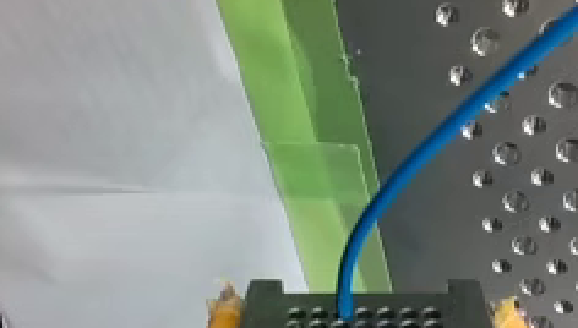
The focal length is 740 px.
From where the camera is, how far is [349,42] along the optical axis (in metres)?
0.241

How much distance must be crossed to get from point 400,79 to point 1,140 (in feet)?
0.718

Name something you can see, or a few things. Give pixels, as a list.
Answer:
- blue cable (478, 99)

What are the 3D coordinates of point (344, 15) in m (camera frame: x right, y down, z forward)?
(0.018, -0.046, 0.236)

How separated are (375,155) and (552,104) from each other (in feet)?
0.215

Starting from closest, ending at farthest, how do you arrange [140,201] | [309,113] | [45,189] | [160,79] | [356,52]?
[356,52], [309,113], [160,79], [140,201], [45,189]

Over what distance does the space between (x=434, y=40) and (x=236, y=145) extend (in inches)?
3.74

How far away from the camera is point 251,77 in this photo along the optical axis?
0.265 meters

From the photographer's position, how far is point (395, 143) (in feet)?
0.839

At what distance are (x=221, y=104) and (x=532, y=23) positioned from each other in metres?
0.119

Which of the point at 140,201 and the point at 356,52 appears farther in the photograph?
the point at 140,201

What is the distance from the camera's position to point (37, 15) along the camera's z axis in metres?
0.301

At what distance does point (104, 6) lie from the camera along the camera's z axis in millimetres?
280

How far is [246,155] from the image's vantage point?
0.290m

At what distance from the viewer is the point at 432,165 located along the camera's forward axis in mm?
255

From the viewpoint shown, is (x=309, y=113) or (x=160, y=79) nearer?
(x=309, y=113)

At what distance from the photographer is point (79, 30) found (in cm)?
29.4

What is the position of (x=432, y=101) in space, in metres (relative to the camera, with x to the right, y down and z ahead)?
(0.047, -0.020, 0.240)
